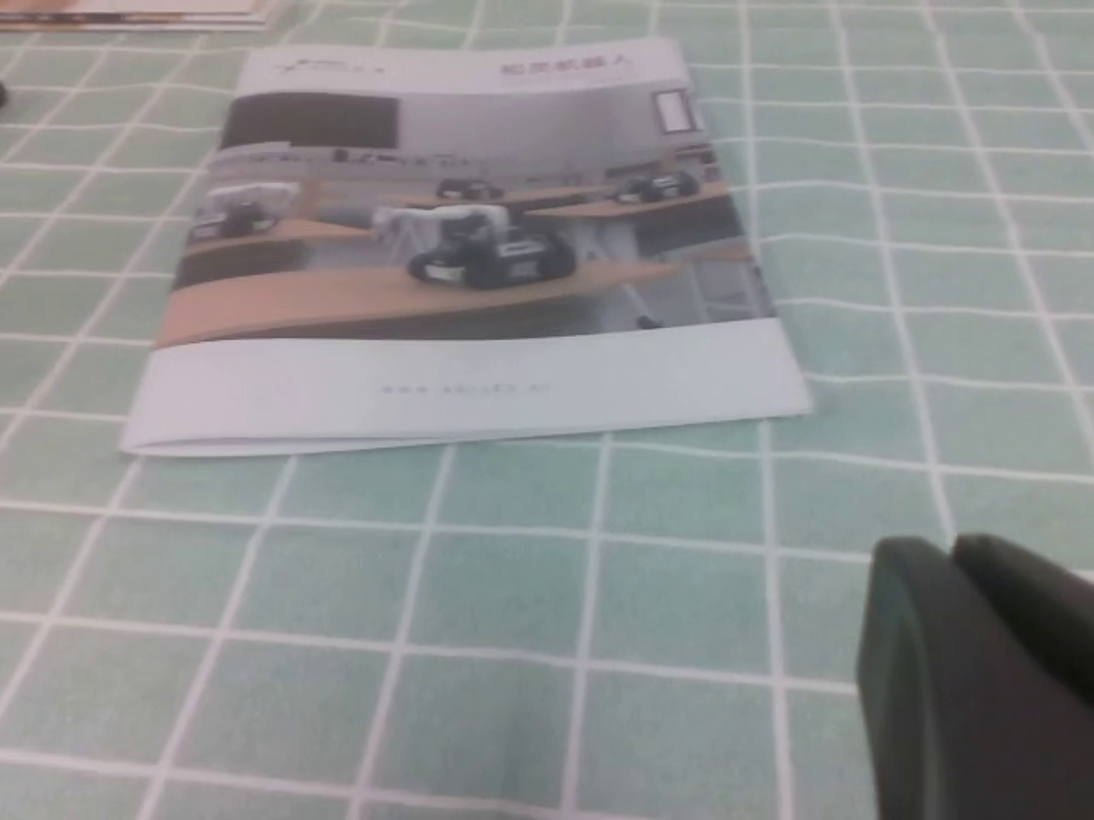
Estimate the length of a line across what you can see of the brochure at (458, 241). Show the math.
Actual size ≈ 21.3 cm
Endpoints: (183, 254), (741, 228)
Apparent size = √((741 - 183)² + (254 - 228)²) = 559 px
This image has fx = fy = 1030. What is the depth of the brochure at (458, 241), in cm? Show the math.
Depth = focal length · actual size / apparent size = 1030 · 21.3 / 559 = 39.2 cm
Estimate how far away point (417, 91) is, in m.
0.497
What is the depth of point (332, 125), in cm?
47.0
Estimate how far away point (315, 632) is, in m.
0.271
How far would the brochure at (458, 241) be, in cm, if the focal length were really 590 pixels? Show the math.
Depth = focal length · actual size / apparent size = 590 · 21.3 / 559 = 22.5 cm
